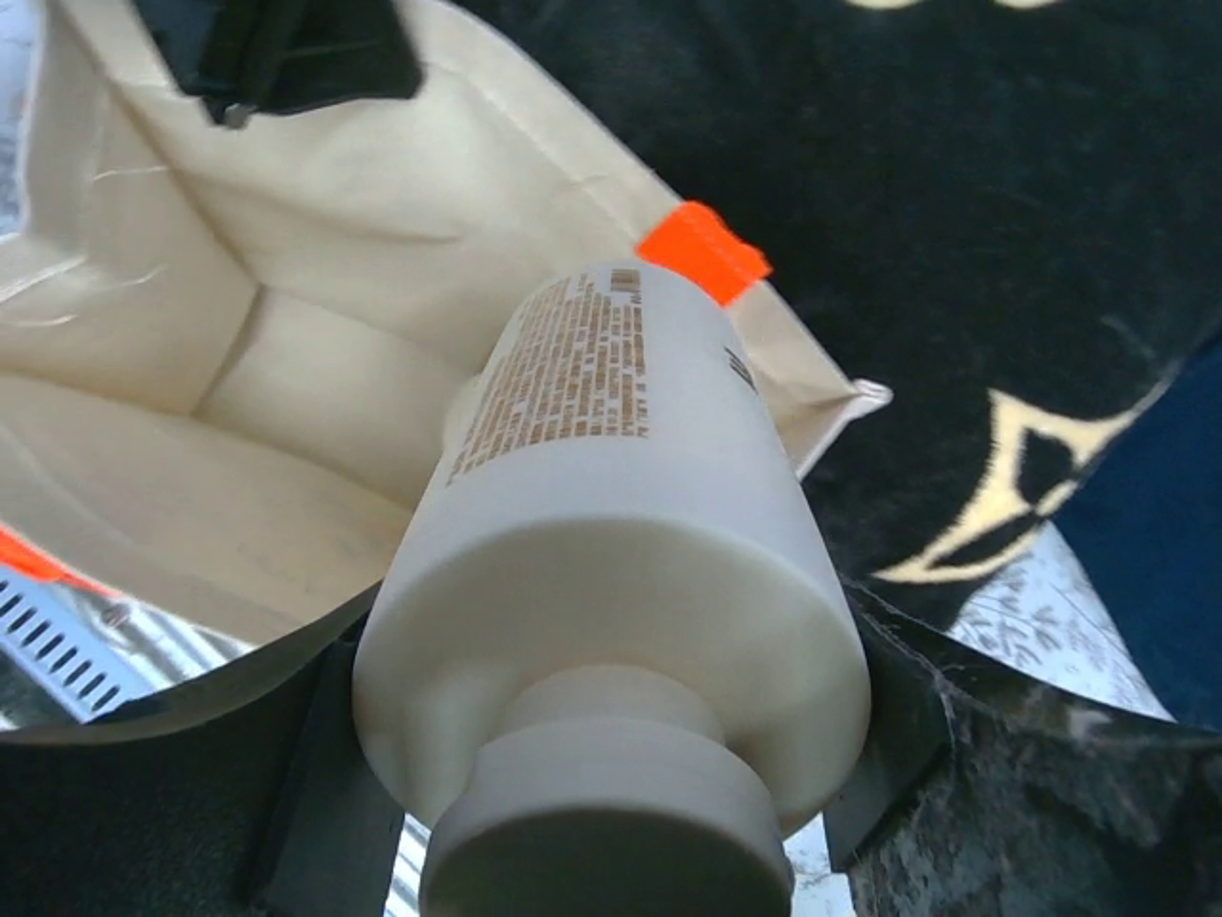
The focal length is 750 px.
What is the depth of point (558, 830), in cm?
6.6
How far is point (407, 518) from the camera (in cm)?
45.0
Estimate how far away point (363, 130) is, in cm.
30.0
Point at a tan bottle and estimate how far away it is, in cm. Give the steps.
Position in the image: (611, 499)
Edge pixels: (382, 587), (841, 587)
Apparent size = 841 - 382 = 459 px
Actual size: about 5.6 cm
Distance from the camera = focal length * actual size / apparent size = 750 * 5.6 / 459 = 9.2 cm
